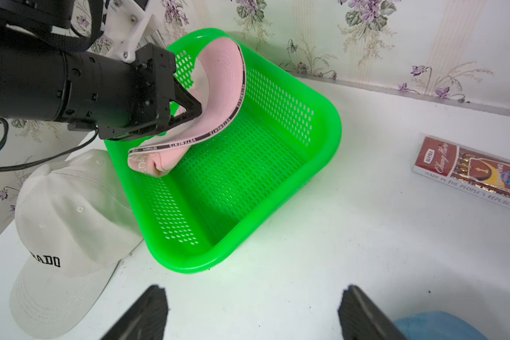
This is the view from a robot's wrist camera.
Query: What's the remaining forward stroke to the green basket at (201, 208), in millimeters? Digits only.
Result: 256
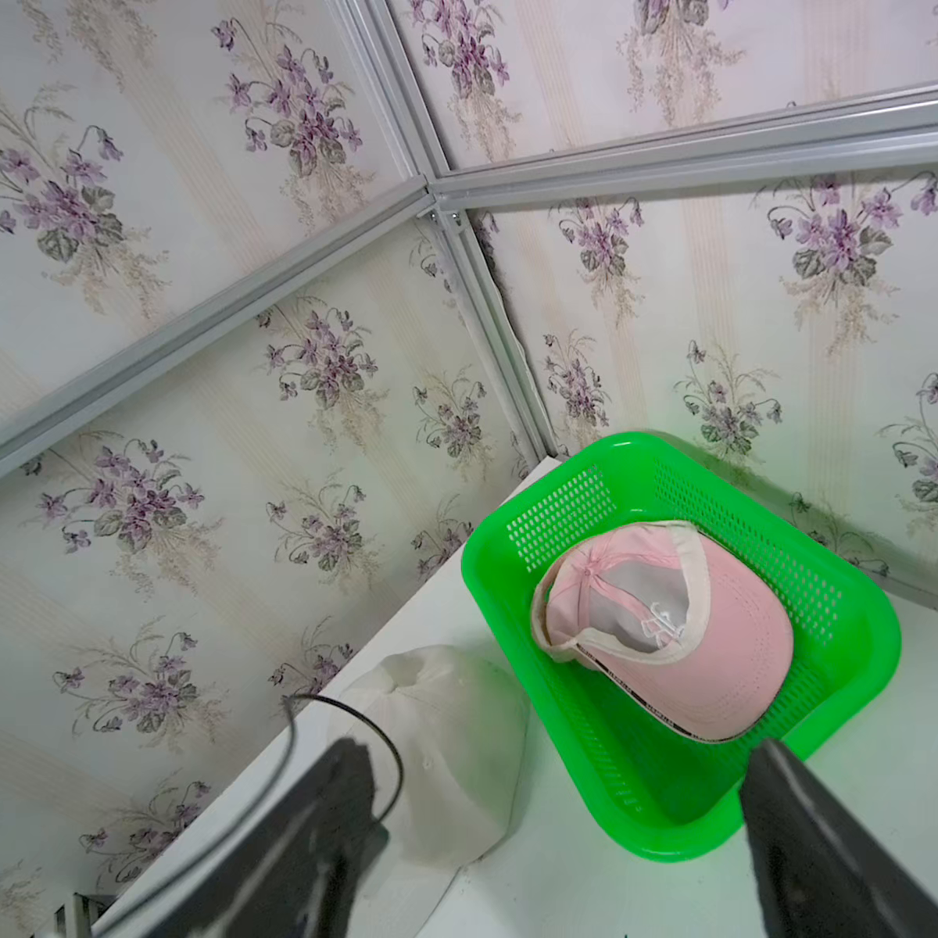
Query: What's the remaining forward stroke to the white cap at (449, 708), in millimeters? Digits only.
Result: 248
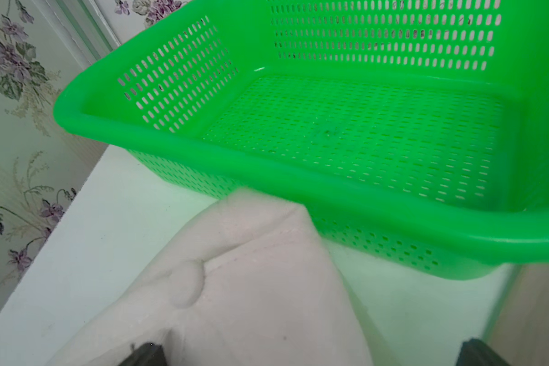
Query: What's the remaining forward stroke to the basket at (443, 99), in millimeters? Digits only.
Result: 229
